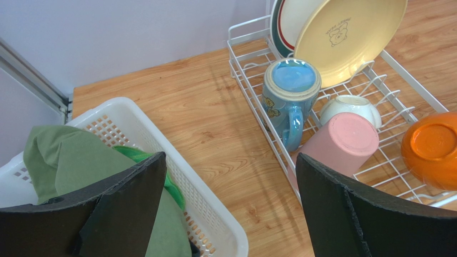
Prompt: To tow the orange bowl at (429, 144) closer to the centre of the photo, which side of it should the rope be tied to, right or left?
Response: left

Prompt: Imagine wiping the image blank with a sideways stroke beginning at the right border. Does the small white cup at (356, 104) vanish ahead of the centre point?
Response: yes

Prompt: Which is safer from a crop that removes the top part of the photo, the pink cup at (343, 144) or the blue patterned mug?
Response: the pink cup

